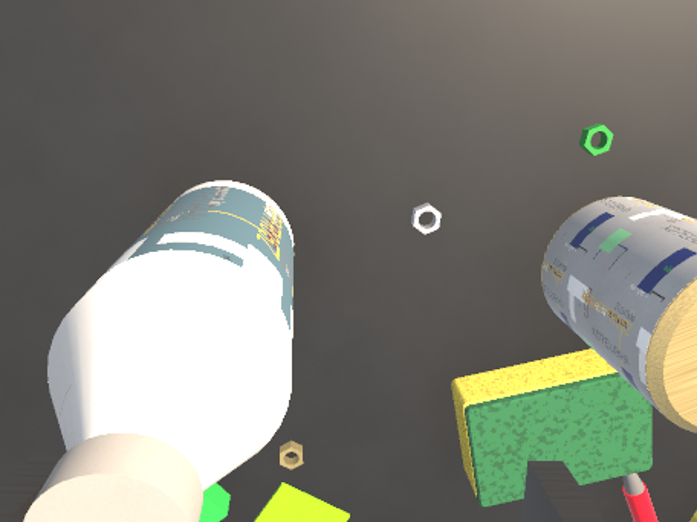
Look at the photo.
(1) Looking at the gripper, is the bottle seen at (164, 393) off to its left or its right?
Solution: left
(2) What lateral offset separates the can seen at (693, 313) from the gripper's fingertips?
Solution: right by 130 mm
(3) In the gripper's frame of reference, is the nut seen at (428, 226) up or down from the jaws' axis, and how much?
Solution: up by 38 mm
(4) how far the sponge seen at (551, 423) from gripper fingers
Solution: around 210 mm
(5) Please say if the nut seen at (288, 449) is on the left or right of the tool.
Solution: left
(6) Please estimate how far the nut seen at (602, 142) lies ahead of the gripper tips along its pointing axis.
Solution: around 181 mm
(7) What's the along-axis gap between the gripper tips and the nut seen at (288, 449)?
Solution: around 185 mm
